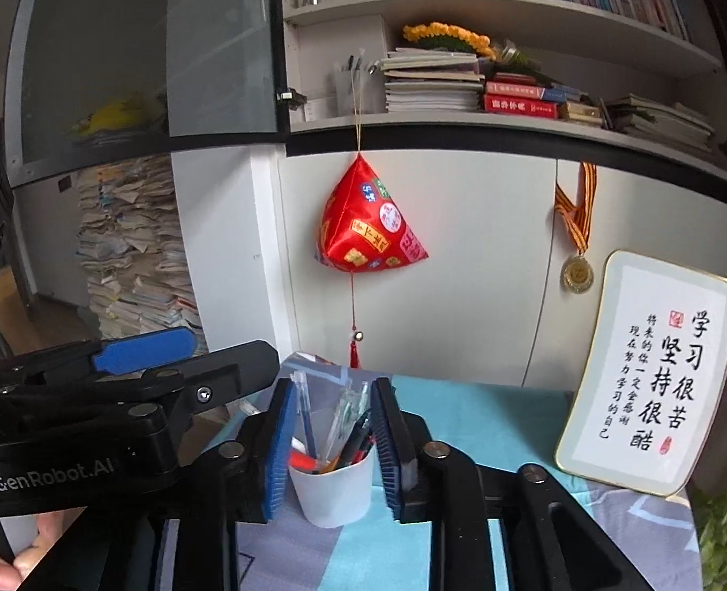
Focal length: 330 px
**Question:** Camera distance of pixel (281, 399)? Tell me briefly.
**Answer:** The depth is 10 cm.

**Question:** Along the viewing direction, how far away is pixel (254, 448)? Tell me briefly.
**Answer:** The depth is 8 cm.

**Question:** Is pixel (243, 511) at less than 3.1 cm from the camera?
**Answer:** Nope.

